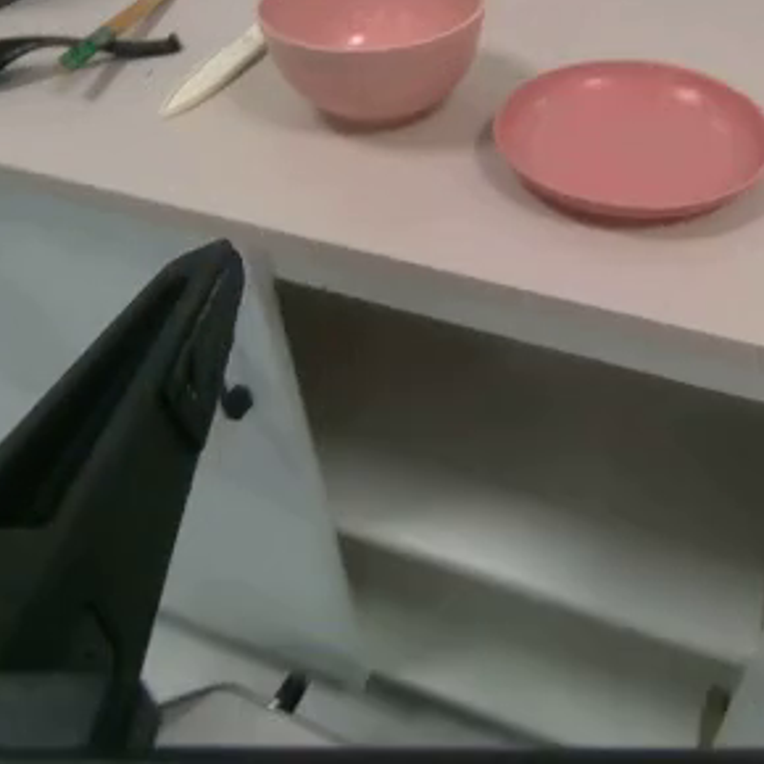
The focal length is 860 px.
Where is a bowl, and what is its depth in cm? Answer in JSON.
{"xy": [367, 17], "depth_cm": 58.7}
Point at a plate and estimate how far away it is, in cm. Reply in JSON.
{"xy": [636, 140], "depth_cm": 54.3}
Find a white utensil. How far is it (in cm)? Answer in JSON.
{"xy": [227, 64], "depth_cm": 59.9}
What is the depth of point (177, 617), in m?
1.073
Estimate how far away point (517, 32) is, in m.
0.652
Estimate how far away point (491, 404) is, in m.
0.794
